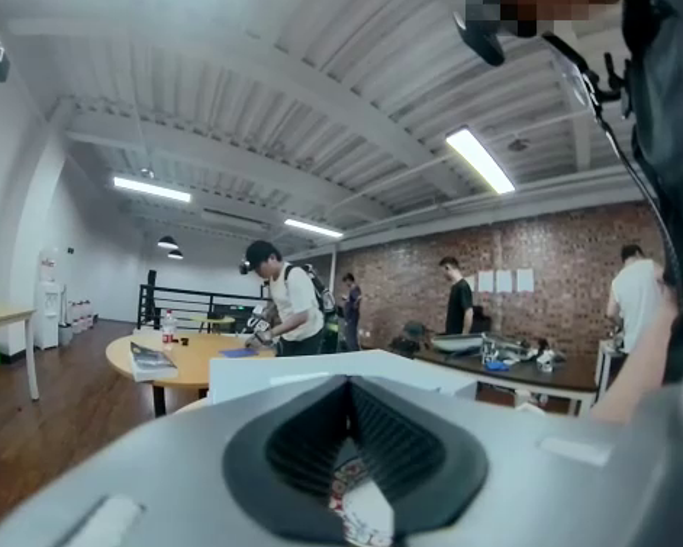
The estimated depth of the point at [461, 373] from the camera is 1.213 m.
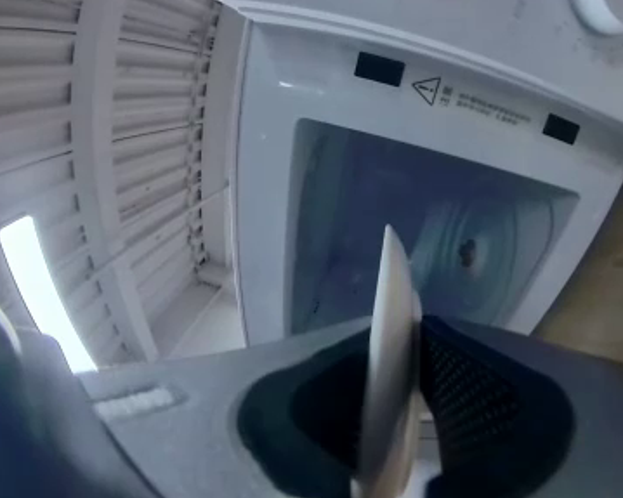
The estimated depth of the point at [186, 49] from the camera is 2.122 m.
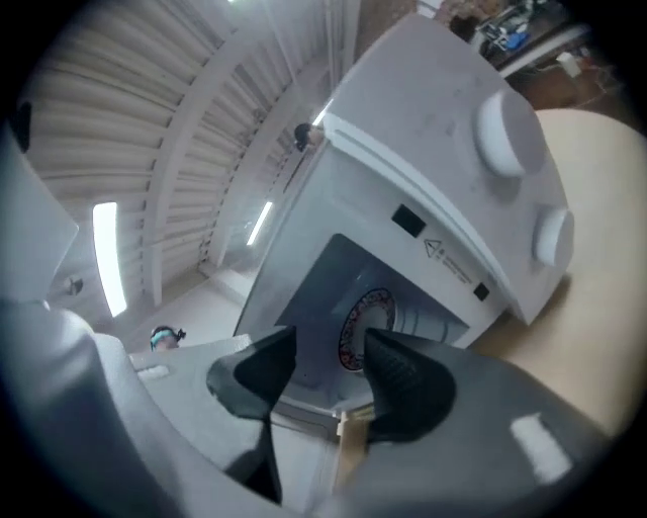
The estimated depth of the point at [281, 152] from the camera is 3.336 m.
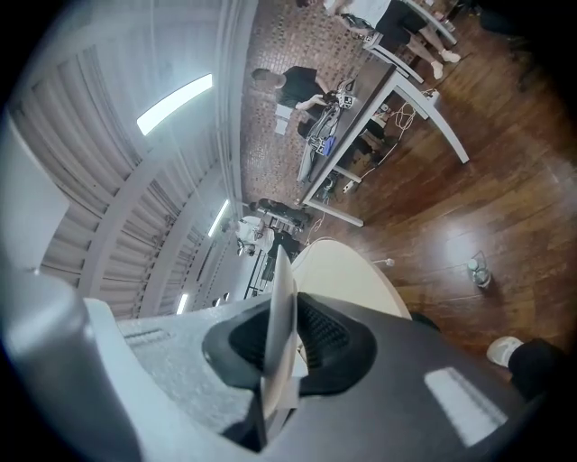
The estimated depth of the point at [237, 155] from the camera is 3.212 m.
